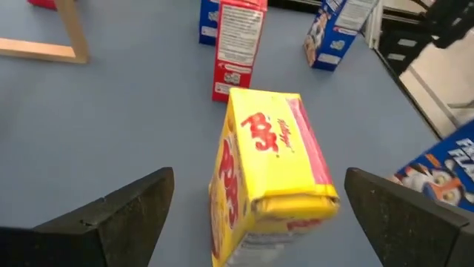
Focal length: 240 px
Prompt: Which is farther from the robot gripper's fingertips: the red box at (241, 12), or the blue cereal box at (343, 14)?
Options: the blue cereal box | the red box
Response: the blue cereal box

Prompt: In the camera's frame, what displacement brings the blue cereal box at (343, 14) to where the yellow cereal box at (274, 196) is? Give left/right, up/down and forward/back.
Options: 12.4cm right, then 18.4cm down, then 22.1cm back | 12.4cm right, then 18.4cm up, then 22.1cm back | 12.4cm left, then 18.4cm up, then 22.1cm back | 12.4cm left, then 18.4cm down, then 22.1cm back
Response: 12.4cm left, then 18.4cm down, then 22.1cm back

